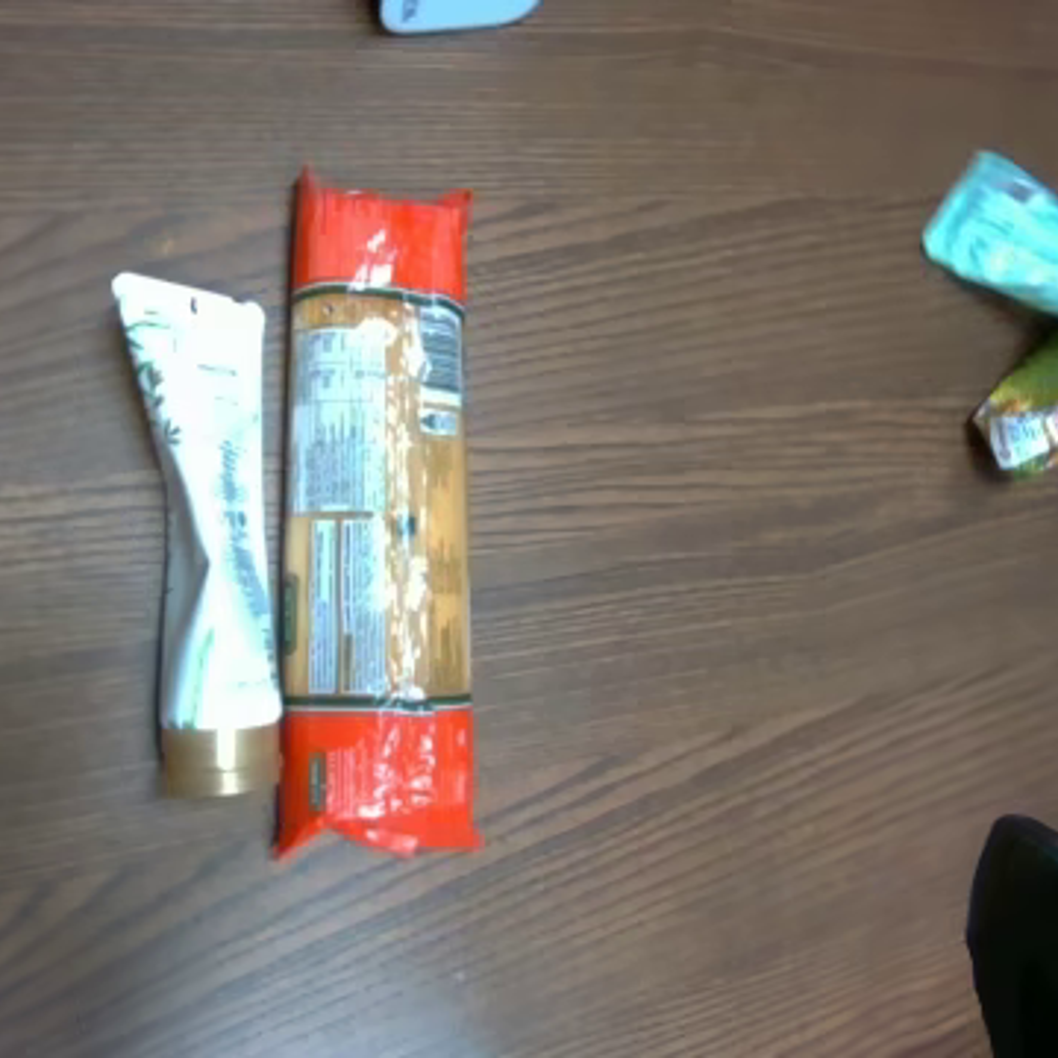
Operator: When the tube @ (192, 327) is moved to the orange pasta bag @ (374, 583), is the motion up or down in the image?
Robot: Down
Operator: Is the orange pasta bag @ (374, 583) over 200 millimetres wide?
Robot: Nope
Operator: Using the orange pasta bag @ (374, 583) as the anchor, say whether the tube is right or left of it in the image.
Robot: Left
